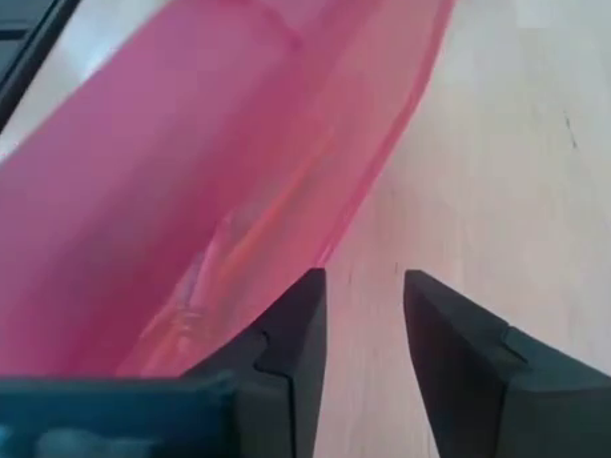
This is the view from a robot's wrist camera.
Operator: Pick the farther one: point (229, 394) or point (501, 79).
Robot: point (501, 79)
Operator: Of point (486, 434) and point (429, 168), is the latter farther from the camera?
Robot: yep
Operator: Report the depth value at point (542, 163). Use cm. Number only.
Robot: 24.0
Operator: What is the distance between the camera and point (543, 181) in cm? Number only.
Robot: 23.5
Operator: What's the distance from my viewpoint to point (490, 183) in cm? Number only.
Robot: 24.0
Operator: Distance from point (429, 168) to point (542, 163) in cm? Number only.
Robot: 6.4
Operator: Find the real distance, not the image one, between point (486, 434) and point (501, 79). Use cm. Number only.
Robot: 26.8
